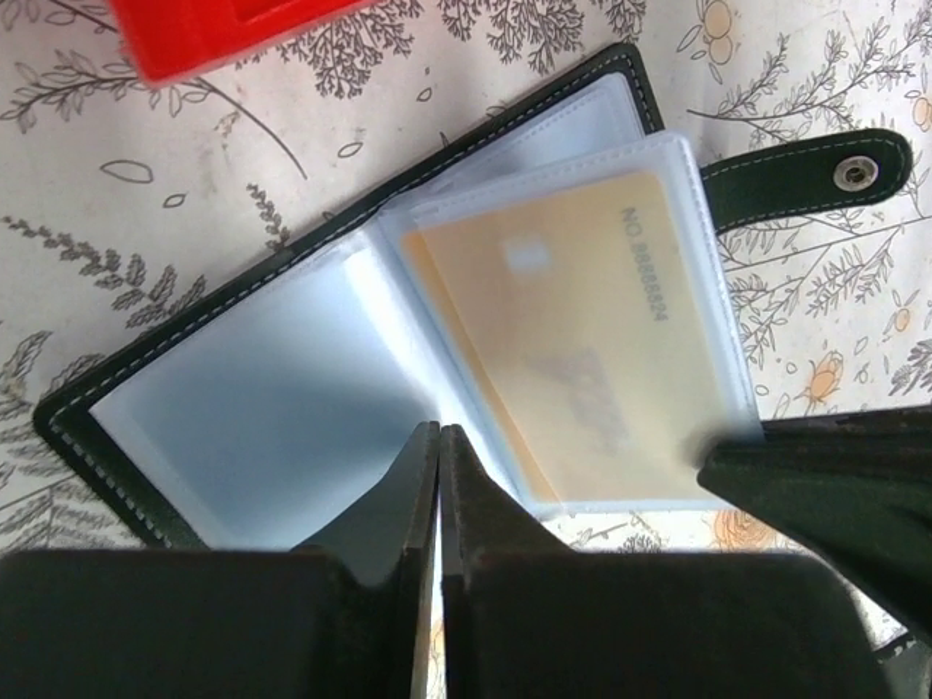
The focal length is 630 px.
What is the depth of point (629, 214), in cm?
10.9
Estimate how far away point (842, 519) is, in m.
0.122
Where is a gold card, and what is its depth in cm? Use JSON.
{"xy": [552, 275], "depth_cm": 12.3}
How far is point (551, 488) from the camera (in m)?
0.165
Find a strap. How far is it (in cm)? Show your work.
Position in the image: (839, 171)
Edges: (802, 140), (816, 212)
Size in pixels = √((816 - 802)² + (212 - 140)²) = 73 px
True size ≈ 2.0 cm
Depth = focal length · true size / size in pixels = 630 · 2.0 / 73 = 17.3 cm
